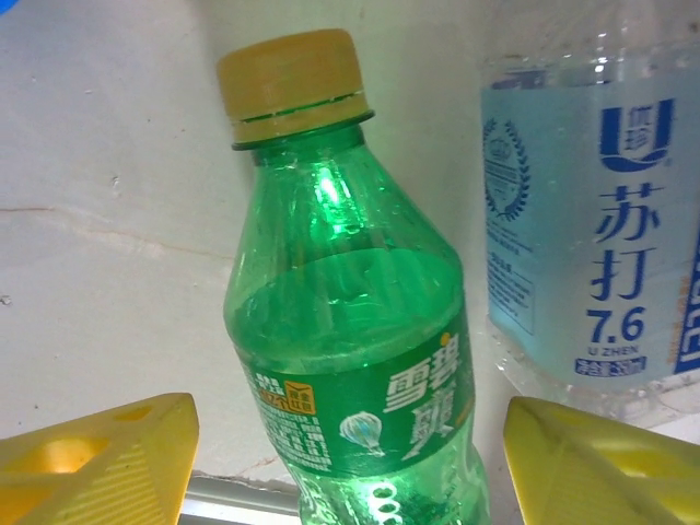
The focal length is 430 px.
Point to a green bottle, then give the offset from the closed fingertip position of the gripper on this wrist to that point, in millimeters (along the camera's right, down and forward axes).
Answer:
(350, 329), offset (-1, -20, -7)

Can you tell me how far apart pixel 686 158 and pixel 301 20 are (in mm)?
96

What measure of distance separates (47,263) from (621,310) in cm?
15.4

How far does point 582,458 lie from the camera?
0.065 meters

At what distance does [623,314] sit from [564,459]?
4.8 centimetres

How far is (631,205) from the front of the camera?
91 millimetres

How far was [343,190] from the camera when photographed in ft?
0.299

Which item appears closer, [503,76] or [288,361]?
[288,361]

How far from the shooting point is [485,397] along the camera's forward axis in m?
0.178

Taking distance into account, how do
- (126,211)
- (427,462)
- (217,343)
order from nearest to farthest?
1. (427,462)
2. (126,211)
3. (217,343)

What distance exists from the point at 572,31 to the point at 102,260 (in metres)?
0.135

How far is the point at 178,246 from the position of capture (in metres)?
0.129

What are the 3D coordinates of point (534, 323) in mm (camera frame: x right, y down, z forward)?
(52, 17, 121)

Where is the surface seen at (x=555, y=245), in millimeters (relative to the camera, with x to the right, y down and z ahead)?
(51, -4, 105)

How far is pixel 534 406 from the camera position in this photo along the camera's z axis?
84 millimetres

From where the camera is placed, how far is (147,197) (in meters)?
0.122

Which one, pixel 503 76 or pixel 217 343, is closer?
pixel 503 76

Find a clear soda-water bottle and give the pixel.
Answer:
(591, 219)

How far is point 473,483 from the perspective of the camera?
121 millimetres
